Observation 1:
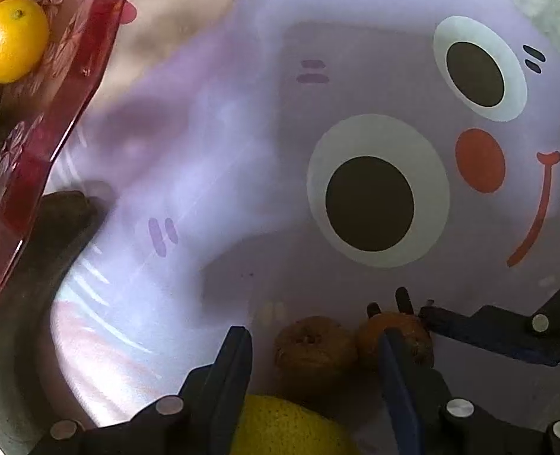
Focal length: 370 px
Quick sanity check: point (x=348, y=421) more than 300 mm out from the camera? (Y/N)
N.
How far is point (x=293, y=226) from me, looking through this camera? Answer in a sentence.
The camera is separated from point (x=293, y=226) by 145 mm.
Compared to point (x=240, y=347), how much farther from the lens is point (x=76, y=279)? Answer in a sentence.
The depth offset of point (x=76, y=279) relative to point (x=240, y=347) is 25 mm.
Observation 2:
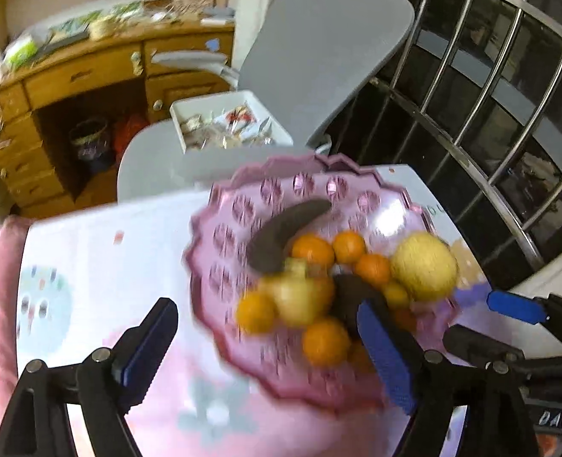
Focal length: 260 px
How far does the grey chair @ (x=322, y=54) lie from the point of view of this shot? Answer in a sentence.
The picture puts the grey chair @ (x=322, y=54) at a depth of 446 mm.
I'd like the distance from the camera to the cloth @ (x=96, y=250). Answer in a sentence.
The cloth @ (x=96, y=250) appears at a camera distance of 252 mm.
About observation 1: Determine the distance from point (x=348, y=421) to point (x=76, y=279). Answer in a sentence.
The 3D distance between point (x=348, y=421) and point (x=76, y=279) comes to 130 mm.
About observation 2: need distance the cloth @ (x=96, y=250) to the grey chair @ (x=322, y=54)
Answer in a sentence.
The straight-line distance between the cloth @ (x=96, y=250) and the grey chair @ (x=322, y=54) is 522 mm.
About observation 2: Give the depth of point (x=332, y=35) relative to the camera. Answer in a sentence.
The range from the camera to point (x=332, y=35) is 419 mm.
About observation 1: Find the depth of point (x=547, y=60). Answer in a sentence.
The depth of point (x=547, y=60) is 177 mm.
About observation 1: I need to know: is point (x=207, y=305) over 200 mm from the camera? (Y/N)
N.
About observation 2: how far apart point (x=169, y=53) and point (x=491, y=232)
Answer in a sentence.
The direct distance between point (x=169, y=53) and point (x=491, y=232) works out to 942 mm.
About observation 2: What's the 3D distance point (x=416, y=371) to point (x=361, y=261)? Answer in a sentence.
The vector from point (x=416, y=371) to point (x=361, y=261) has a length of 201 mm.
